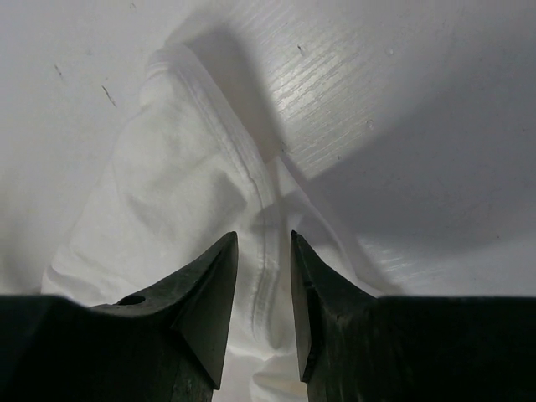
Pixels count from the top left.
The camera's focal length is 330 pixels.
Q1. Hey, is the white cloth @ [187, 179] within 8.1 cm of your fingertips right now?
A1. Yes

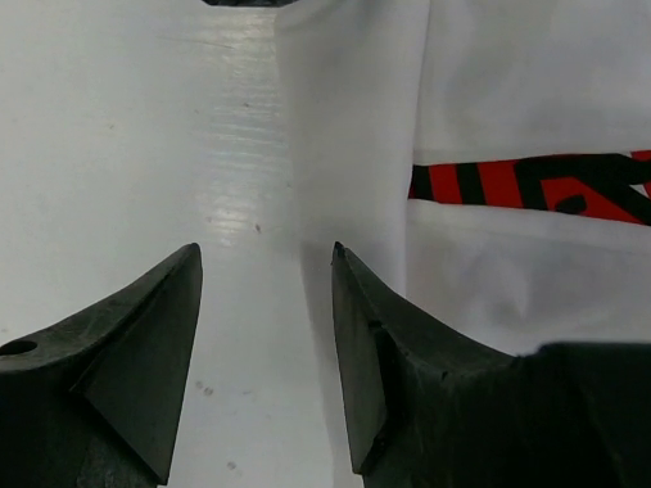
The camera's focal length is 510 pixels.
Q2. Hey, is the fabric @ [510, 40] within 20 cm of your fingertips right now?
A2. Yes

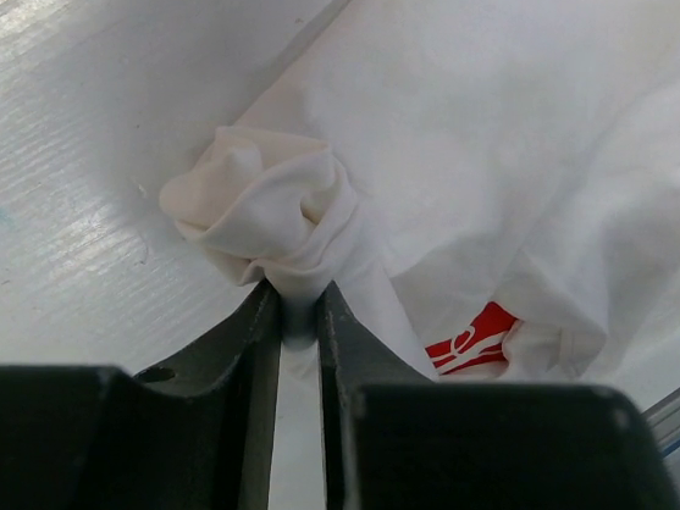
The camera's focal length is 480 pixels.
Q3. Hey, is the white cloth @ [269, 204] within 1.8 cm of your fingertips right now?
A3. No

